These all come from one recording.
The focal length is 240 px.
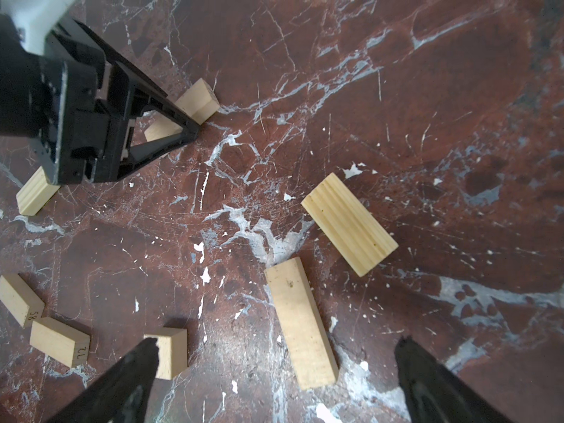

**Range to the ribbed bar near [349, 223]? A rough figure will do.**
Maybe 15 centimetres.

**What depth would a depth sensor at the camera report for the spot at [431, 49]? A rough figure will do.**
16 centimetres from the camera.

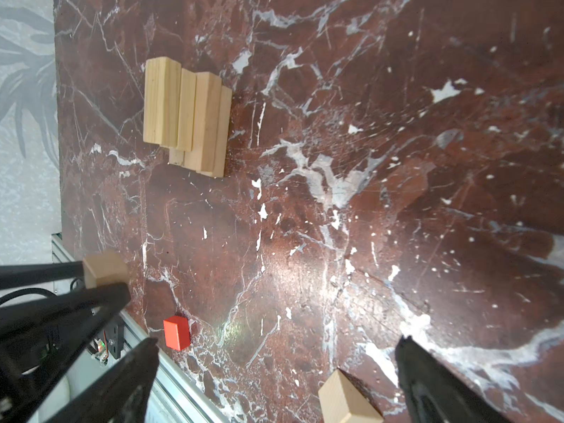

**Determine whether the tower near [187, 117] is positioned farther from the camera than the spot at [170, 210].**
No.

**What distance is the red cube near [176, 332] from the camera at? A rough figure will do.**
Maybe 27 centimetres.

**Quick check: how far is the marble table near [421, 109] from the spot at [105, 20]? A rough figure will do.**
My estimate is 45 centimetres.

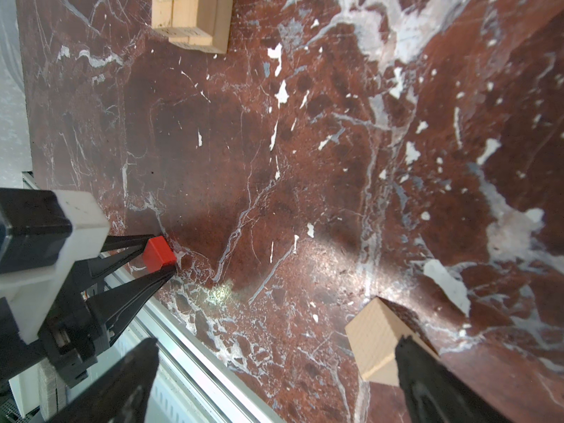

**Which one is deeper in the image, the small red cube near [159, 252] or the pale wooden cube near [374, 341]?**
The small red cube is the more distant one.

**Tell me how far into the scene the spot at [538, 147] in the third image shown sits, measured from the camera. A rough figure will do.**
The spot at [538, 147] in the third image shown sits about 10 centimetres away.

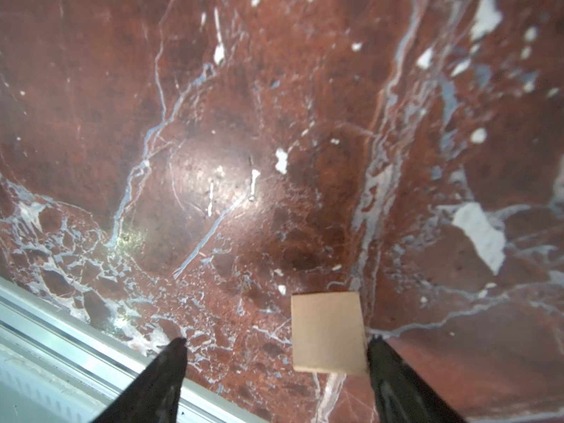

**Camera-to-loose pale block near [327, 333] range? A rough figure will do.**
The loose pale block near [327, 333] sits about 10 centimetres away.

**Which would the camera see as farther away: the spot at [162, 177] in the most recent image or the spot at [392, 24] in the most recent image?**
The spot at [162, 177] in the most recent image is deeper.

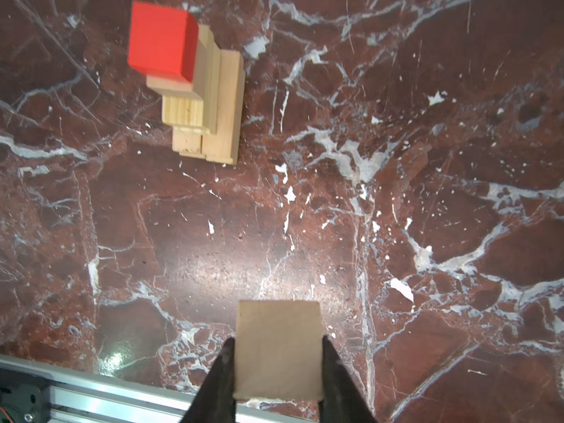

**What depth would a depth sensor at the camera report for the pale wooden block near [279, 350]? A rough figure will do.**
I'd estimate 8 centimetres.

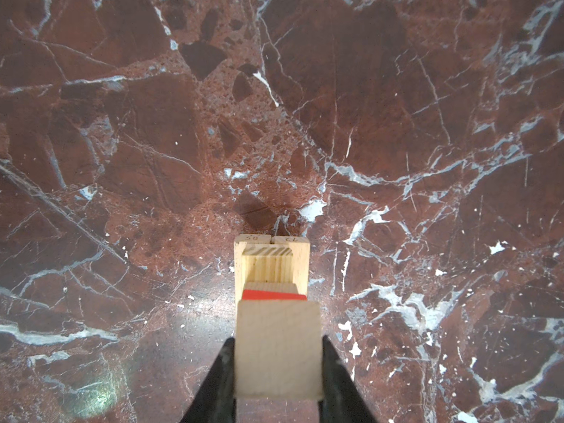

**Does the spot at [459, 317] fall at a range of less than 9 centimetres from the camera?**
No.

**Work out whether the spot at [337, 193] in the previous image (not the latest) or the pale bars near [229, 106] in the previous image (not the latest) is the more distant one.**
The spot at [337, 193] in the previous image (not the latest) is more distant.

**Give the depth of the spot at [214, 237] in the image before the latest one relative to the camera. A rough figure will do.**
It's roughly 23 centimetres from the lens.

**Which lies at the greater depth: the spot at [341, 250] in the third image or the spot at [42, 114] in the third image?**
The spot at [42, 114] in the third image is farther.

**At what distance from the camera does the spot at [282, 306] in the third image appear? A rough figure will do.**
I'd say 17 centimetres.

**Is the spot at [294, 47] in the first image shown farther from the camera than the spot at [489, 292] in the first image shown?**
Yes.

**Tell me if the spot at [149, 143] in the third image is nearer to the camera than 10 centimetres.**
No.

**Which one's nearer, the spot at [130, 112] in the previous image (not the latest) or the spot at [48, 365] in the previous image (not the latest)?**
The spot at [130, 112] in the previous image (not the latest) is nearer the lens.

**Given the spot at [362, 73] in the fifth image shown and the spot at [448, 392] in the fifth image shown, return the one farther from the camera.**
The spot at [448, 392] in the fifth image shown is more distant.

